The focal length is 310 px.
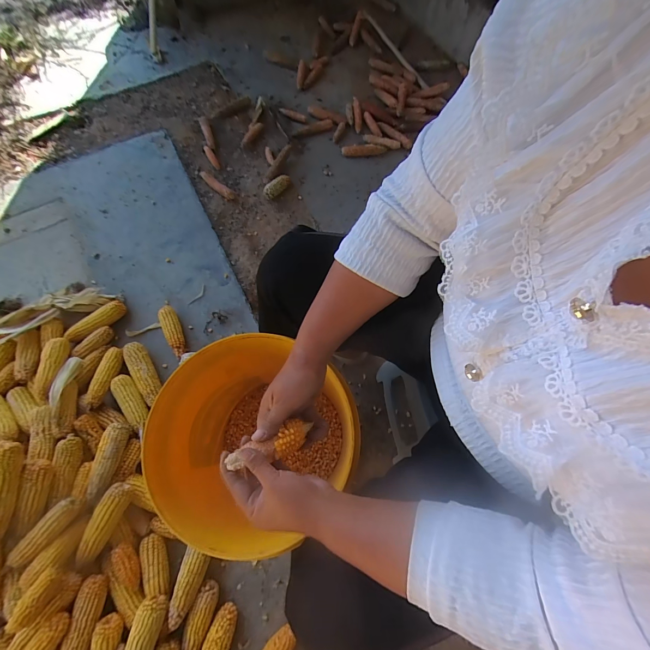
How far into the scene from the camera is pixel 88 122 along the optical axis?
115.6 cm

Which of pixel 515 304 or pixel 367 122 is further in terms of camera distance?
pixel 367 122

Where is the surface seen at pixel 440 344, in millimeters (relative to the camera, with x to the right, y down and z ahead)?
(139, 24, 380)

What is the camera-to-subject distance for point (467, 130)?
23.9cm

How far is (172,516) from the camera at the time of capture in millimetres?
426

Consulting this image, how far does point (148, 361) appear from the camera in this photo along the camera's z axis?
31.88 inches

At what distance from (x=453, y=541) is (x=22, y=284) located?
1258 millimetres

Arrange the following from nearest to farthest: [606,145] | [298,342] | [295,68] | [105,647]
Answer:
[606,145] < [298,342] < [105,647] < [295,68]

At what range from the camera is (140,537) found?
691 millimetres

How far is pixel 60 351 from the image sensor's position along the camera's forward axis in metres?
0.795

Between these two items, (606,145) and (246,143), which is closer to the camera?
(606,145)

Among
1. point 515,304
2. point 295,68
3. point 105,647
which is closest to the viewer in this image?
point 515,304

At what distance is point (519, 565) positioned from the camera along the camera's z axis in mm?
243

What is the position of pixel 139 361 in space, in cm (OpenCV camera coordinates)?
(-47.0, 9.3, 79.7)

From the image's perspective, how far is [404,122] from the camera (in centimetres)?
105.1

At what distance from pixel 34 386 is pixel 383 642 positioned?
36.00 inches

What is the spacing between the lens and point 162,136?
107.6 cm

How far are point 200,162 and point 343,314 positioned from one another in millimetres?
962

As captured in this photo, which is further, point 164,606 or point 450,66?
point 450,66

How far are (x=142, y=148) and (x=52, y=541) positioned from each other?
112.4cm

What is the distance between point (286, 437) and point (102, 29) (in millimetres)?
1842

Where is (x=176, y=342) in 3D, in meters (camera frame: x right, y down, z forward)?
(-0.391, 0.045, 0.833)

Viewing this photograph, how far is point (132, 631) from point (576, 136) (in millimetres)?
929
